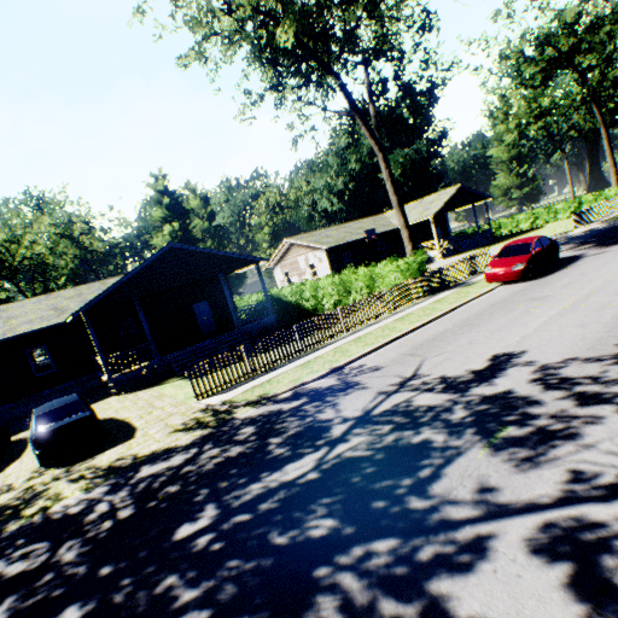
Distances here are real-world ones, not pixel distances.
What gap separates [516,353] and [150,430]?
35.0ft

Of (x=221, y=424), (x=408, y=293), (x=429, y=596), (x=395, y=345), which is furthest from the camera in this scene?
(x=408, y=293)

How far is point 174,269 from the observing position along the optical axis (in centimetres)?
2096

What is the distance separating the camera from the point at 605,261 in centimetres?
1718

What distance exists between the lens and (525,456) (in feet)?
18.3

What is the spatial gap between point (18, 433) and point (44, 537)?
13.1 metres

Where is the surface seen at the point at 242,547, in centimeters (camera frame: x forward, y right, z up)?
(520, -96, -340)

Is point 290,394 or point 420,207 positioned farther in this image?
point 420,207

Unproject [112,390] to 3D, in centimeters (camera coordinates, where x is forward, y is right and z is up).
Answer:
(1870, -987, -414)

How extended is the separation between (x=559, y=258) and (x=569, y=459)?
62.4ft

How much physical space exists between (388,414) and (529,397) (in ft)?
8.69

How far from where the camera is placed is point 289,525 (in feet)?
17.7

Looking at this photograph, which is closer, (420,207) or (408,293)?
(408,293)

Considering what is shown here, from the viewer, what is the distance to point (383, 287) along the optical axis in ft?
74.0

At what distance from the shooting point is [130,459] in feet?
31.7

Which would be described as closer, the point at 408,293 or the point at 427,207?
the point at 408,293

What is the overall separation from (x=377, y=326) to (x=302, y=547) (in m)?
12.7

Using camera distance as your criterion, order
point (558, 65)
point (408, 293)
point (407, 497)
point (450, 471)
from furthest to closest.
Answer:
1. point (558, 65)
2. point (408, 293)
3. point (450, 471)
4. point (407, 497)

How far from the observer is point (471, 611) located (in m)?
3.51

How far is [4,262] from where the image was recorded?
179ft

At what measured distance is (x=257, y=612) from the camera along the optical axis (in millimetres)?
4063

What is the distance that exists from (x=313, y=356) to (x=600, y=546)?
11403mm

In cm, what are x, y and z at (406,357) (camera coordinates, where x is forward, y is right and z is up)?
(1179, 293, -153)
